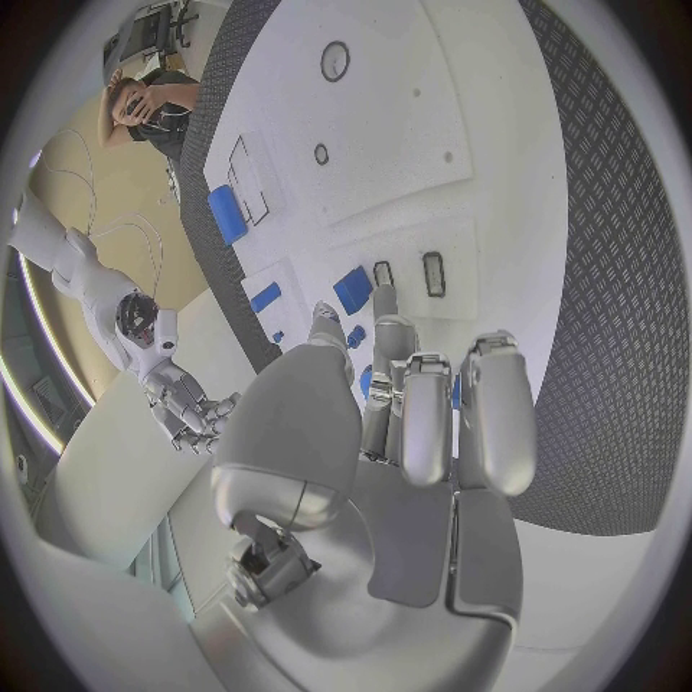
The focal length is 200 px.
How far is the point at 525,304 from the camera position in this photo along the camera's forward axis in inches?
3.33

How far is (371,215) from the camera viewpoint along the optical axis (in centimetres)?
11.8

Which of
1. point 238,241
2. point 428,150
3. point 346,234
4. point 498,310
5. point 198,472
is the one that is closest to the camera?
point 428,150

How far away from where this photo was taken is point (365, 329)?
18.6cm

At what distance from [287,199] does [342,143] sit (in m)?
0.08

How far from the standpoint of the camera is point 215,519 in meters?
0.92

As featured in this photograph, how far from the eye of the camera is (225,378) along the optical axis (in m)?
1.34

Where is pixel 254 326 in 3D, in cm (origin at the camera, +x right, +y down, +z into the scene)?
(-21.8, -4.2, 41.6)

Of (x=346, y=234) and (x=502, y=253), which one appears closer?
(x=502, y=253)

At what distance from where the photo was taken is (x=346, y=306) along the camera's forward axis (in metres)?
0.14

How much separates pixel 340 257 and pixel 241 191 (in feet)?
0.43

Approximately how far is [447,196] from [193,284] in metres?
1.63

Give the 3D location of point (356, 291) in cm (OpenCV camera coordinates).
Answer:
(0.5, -3.2, 13.4)

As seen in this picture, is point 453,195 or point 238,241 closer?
point 453,195

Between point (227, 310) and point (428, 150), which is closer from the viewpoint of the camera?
point (428, 150)

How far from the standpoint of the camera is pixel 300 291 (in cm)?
21.6

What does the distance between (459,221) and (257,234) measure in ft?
0.73

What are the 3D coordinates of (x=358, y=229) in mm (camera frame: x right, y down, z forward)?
(6, -68, 129)

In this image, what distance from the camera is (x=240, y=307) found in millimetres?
415

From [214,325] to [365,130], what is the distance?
152.1cm

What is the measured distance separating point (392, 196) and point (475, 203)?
4.5 cm

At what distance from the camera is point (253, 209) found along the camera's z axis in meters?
0.16

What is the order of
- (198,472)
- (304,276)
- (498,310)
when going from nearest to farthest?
1. (498,310)
2. (304,276)
3. (198,472)
